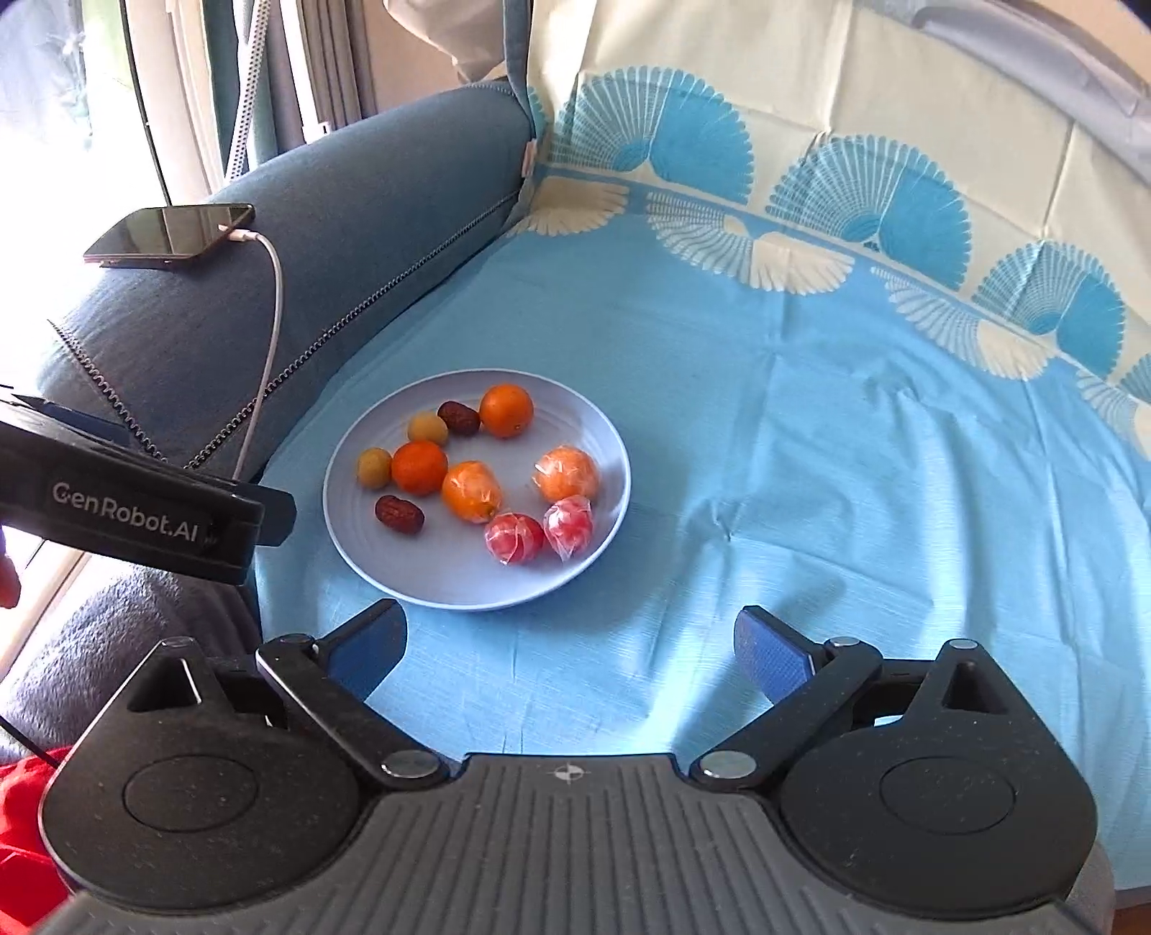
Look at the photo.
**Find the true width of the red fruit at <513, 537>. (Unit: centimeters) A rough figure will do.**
3 cm

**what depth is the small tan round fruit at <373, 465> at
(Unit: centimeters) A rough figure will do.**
34 cm

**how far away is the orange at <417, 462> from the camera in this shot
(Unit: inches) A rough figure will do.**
13 in

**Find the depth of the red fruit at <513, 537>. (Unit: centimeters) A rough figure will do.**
31 cm

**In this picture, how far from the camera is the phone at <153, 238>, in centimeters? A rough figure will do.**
29 cm

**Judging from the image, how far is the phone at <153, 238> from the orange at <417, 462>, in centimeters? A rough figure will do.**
29 cm

